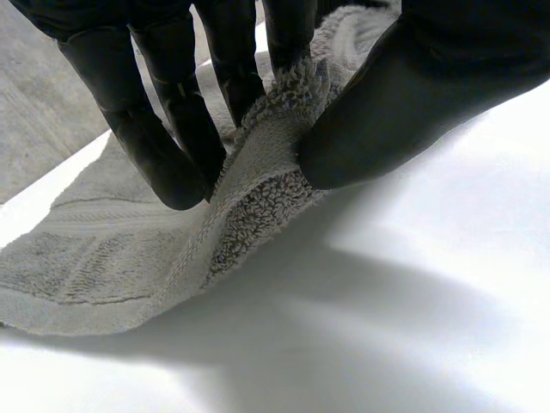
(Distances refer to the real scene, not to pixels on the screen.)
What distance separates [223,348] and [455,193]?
13.0 centimetres

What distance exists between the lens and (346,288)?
14.3cm

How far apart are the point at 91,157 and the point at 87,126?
102 mm

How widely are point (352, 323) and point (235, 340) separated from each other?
1.91 inches

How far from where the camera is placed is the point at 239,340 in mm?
138

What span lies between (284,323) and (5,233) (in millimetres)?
413

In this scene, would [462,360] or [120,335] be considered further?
[120,335]

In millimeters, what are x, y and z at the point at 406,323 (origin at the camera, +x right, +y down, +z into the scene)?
(49, 43, 126)

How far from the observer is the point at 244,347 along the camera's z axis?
13.5 centimetres

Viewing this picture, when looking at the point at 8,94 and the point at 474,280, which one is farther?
the point at 8,94

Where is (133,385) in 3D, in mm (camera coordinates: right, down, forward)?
(-60, 75, 142)

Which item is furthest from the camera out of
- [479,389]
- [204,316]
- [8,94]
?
[8,94]

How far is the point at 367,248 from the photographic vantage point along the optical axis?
15.5 cm

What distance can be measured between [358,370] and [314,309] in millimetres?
29

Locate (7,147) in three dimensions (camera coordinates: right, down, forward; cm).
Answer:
(-40.6, -9.3, 50.6)

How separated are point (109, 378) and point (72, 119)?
540 mm

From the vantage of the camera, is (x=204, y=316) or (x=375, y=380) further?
(x=204, y=316)

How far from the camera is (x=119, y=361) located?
0.510 feet

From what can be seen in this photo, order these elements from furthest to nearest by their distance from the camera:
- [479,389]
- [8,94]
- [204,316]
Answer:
[8,94], [204,316], [479,389]

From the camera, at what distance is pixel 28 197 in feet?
1.58

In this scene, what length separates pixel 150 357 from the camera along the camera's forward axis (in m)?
0.15

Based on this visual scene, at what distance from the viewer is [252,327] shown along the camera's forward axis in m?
0.14

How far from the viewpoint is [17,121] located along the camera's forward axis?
51.0 centimetres
